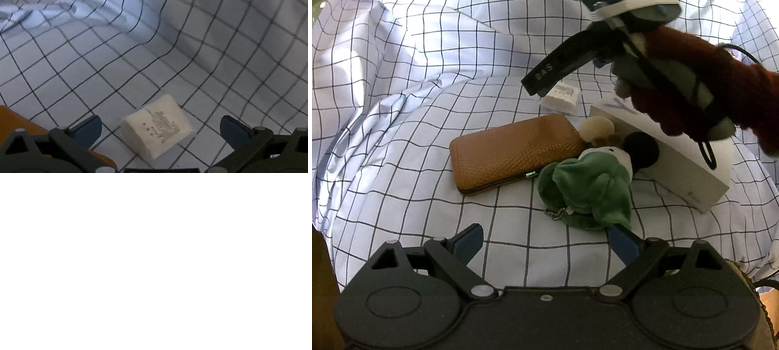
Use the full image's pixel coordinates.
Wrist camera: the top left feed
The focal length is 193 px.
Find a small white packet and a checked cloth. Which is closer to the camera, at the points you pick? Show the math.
Small white packet: at (158, 125), depth: about 17.2 cm
Checked cloth: at (183, 4), depth: about 23.4 cm
Depths: 17.2 < 23.4
Answer: small white packet
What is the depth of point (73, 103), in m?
0.19
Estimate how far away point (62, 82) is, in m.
0.20
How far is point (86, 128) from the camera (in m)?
0.10
